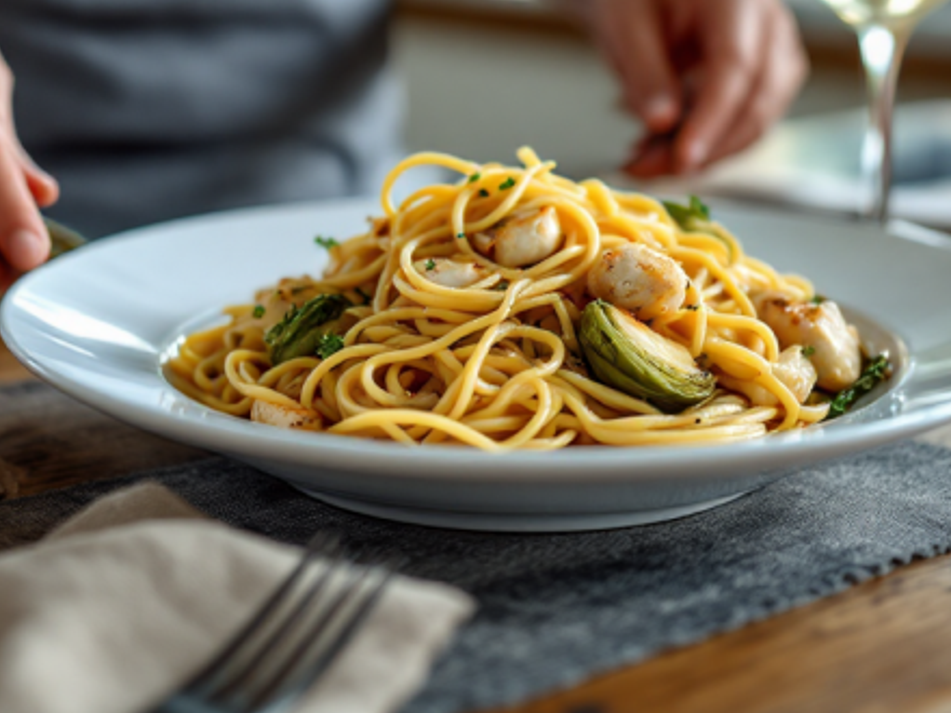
Please estimate how far point <722, 83> lies from point <290, 575>. In inches, please. 18
Quick one: depth of the gray woven placemat located at <556, 573>? In inches, please. 23
What is the distance between the camera and the squid piece located at <813, 335>? In inches, please. 27
What distance separates the food in bowl located at <534, 325> from the camera? In inches, please. 27
